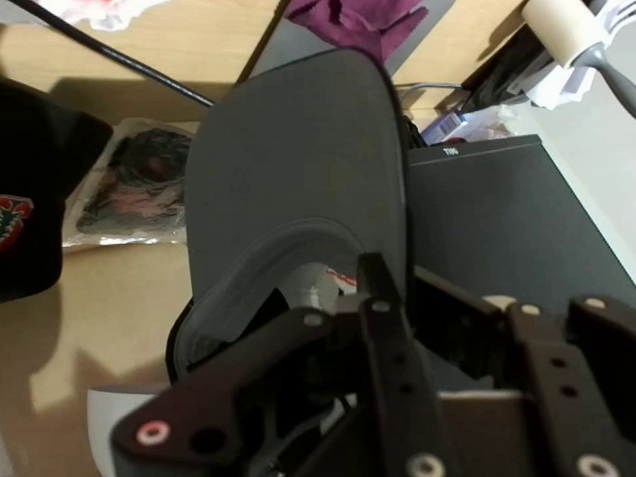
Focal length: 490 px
- the spot at column 161, row 42 camera distance: 40 centimeters
- the spot at column 144, row 218 depth: 57 centimeters
- the spot at column 540, row 389 distance from lens: 9 centimeters
